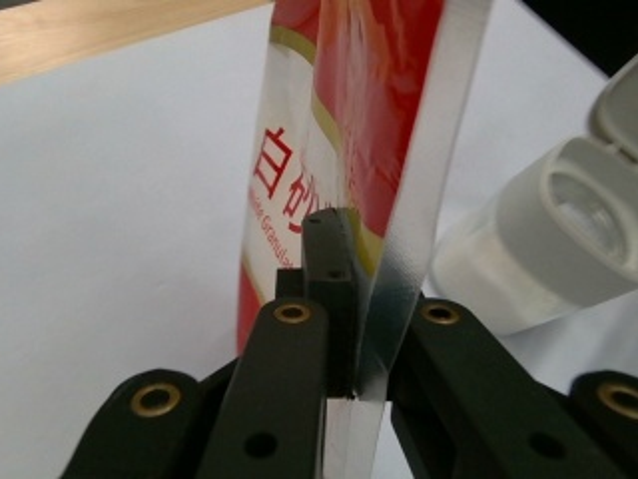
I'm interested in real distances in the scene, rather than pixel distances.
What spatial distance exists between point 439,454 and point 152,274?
0.651 feet

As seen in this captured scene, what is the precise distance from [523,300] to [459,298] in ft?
0.13

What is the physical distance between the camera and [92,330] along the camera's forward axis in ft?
0.69

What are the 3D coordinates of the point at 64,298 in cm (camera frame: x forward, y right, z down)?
(21.3, -13.0, 3.0)

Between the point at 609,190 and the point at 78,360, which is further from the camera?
the point at 609,190

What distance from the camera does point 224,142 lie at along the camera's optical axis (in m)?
0.29

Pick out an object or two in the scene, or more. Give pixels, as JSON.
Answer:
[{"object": "sugar pouch", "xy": [351, 130]}]

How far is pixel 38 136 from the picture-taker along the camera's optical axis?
24.6 cm

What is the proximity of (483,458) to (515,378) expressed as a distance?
14 millimetres

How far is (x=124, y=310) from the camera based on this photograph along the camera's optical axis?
220 millimetres

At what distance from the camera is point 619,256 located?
0.24m

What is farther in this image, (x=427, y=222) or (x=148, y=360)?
(x=148, y=360)

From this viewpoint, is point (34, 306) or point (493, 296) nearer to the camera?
point (34, 306)

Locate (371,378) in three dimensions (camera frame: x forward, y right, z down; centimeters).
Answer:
(8.0, 1.0, 2.6)

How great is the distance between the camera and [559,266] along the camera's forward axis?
214mm

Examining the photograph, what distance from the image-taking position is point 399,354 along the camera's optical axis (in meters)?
0.08

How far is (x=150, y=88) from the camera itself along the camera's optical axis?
288 mm
